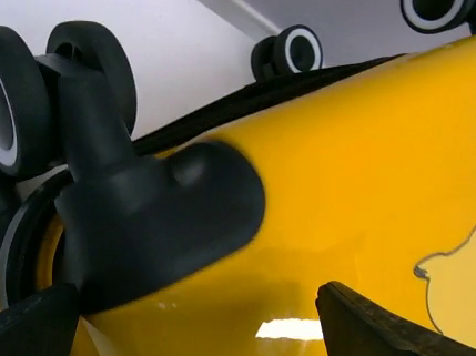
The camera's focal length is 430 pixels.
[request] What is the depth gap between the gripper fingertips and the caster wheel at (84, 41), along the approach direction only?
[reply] Around 6.5 cm to go.
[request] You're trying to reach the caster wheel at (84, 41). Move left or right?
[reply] Left, as far as I can tell.
